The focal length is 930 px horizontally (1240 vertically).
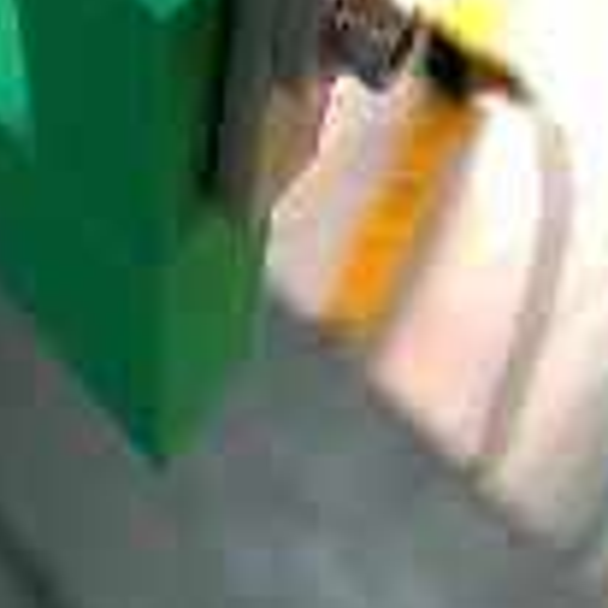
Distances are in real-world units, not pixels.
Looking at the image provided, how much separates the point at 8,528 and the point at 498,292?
0.33m

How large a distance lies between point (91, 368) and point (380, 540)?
378mm

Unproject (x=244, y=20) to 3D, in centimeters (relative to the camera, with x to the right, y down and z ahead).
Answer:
(-0.8, -2.7, 11.7)

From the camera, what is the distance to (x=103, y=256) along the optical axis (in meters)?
0.15

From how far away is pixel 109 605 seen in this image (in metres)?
0.51

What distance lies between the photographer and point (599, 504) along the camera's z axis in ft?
1.93

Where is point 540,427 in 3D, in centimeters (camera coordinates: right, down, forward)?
(14.4, 5.8, 62.4)

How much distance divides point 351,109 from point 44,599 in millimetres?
331

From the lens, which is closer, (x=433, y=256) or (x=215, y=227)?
(x=215, y=227)

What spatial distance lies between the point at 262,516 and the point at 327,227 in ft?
0.64

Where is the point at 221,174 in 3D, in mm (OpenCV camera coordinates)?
(-12, -14, 134)

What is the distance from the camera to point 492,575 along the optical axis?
0.53 meters

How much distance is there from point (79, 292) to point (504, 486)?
498 millimetres

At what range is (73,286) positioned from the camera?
16.5 cm

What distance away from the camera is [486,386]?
0.64 metres

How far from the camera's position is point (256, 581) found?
1.714ft

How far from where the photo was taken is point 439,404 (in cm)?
64.7

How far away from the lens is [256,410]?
0.57 metres

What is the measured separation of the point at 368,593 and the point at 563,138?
248 mm
